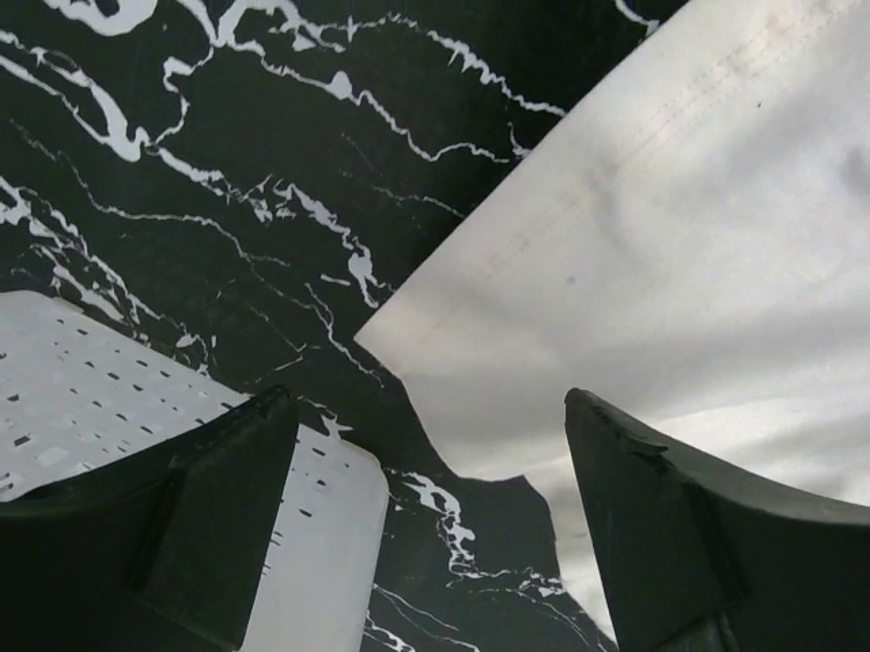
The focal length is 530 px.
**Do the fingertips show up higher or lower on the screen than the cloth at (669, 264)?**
Lower.

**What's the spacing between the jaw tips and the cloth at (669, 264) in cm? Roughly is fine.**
7 cm.

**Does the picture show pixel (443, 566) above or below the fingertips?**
Below.

